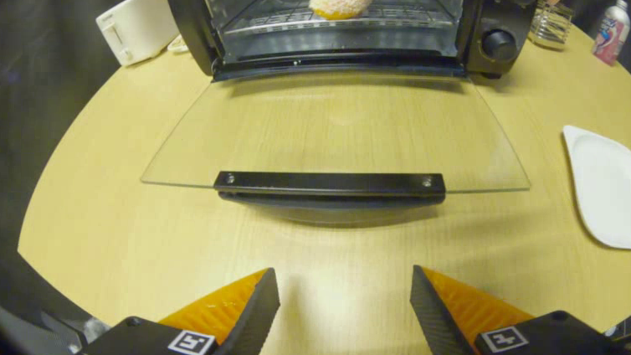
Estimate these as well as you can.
black toaster oven (x, y) = column 513, row 0
can see the round wooden table = Yes
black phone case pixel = Not found
